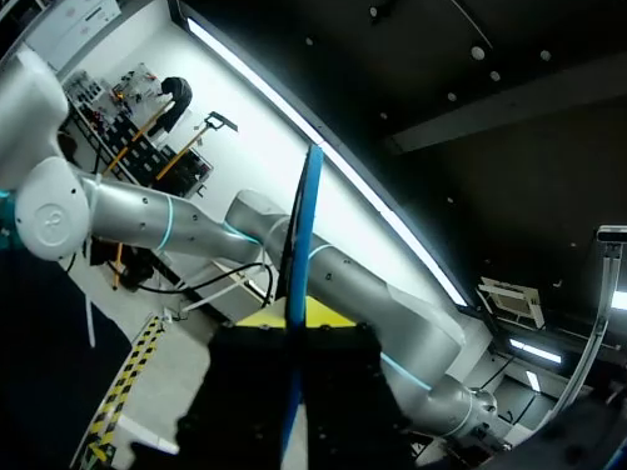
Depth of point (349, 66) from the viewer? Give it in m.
2.55 metres
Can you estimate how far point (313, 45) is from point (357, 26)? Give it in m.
0.77 metres
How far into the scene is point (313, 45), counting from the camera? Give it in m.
2.56 metres
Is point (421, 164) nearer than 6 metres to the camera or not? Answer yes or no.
yes
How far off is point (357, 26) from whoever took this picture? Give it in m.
1.97 metres
